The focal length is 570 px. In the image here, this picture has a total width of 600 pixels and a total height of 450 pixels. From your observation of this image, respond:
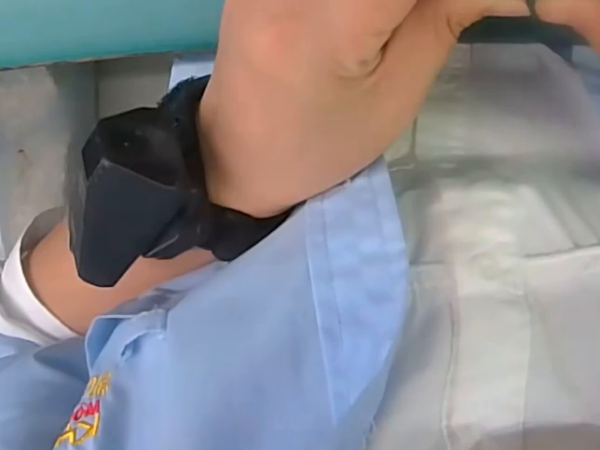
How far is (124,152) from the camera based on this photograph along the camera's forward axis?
160 millimetres

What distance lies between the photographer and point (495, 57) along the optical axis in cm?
28.9

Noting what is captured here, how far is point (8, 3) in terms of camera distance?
25.5 cm

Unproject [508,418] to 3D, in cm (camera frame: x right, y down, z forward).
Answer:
(6.3, 6.1, 16.2)

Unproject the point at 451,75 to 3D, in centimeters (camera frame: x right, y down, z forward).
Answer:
(8.0, -7.8, 28.7)

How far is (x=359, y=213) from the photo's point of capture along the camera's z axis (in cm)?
18.0

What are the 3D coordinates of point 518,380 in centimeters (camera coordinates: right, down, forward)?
(6.6, 4.9, 16.3)

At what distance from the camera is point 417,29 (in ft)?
0.51

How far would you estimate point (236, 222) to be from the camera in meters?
0.21

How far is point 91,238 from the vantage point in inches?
7.33

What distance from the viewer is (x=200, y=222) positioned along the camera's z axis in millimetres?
187

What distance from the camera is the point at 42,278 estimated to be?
0.26m
